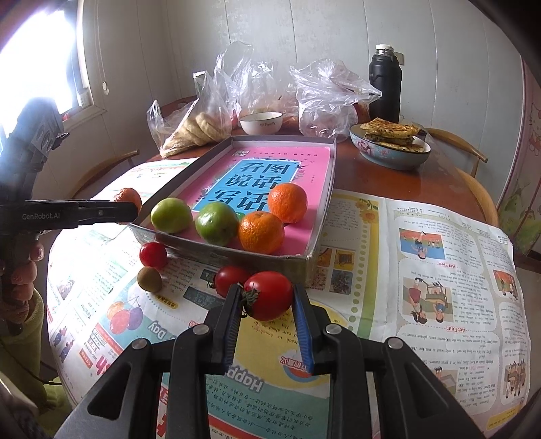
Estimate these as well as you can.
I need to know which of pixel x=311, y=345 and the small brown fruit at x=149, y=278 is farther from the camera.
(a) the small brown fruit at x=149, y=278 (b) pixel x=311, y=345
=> a
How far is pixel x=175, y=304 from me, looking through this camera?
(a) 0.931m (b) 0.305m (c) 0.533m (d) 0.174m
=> d
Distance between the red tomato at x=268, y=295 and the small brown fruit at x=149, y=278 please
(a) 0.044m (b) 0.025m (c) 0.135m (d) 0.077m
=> c
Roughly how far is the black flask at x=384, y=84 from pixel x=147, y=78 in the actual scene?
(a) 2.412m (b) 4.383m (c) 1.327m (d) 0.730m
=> c
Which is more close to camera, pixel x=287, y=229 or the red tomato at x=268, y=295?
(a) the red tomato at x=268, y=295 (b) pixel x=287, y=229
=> a
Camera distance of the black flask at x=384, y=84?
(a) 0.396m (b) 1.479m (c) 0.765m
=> a
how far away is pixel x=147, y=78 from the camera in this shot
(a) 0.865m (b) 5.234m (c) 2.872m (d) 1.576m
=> a
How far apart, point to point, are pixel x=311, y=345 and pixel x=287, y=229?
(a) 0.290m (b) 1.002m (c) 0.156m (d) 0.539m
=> c
